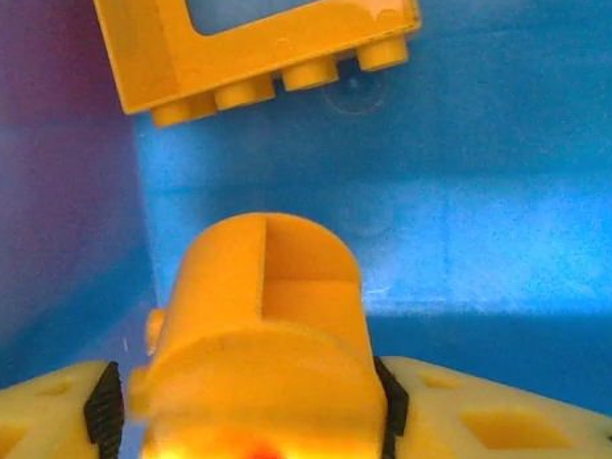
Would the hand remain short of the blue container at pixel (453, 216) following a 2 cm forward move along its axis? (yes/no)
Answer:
Yes.
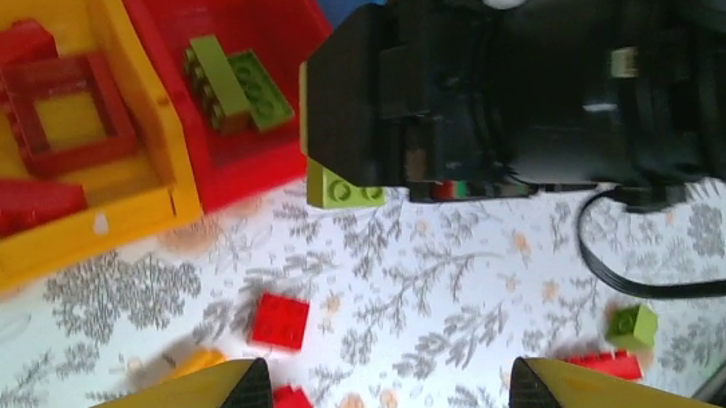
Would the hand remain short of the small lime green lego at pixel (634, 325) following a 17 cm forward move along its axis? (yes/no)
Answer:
Yes.
